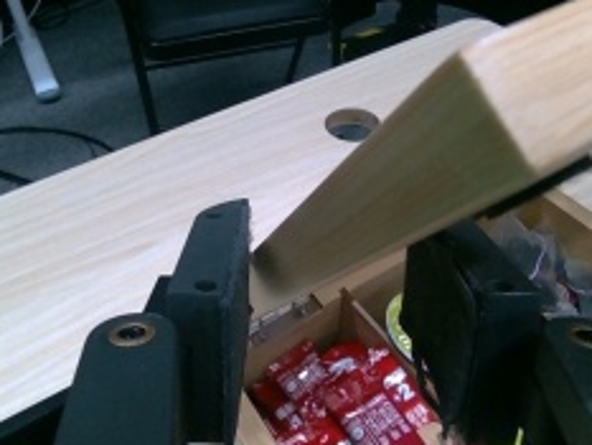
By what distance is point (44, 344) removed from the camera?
0.34 meters

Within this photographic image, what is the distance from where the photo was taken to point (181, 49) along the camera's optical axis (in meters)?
1.11

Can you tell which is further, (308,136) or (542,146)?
(308,136)

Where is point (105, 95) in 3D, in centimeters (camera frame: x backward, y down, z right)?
(-168.5, -39.2, -58.9)

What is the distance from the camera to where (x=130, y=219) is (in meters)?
0.41

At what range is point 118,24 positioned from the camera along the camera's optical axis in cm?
201.3

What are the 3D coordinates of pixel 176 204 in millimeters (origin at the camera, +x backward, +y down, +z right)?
(-422, -14, -92)

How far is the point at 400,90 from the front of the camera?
53.0 cm

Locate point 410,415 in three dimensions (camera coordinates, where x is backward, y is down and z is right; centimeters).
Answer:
(-23.0, 8.0, 4.7)

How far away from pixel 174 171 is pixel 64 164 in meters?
1.14

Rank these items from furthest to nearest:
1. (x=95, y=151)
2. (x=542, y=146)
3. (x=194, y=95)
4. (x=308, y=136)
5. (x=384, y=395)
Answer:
(x=194, y=95) > (x=95, y=151) > (x=308, y=136) > (x=384, y=395) > (x=542, y=146)

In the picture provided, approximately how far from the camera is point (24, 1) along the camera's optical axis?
189.0 centimetres

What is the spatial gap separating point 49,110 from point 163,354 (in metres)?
1.76

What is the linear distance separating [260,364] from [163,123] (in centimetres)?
142.2

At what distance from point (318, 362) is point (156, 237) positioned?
0.602 feet

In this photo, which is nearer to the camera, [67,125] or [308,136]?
[308,136]

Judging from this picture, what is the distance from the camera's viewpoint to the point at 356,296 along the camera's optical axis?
27.8 centimetres

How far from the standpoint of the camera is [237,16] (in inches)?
44.06

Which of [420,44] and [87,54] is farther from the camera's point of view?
[87,54]

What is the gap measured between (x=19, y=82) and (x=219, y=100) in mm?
663

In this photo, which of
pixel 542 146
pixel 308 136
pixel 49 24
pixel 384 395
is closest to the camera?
pixel 542 146

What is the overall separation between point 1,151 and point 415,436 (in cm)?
156.9

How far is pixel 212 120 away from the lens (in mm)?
500
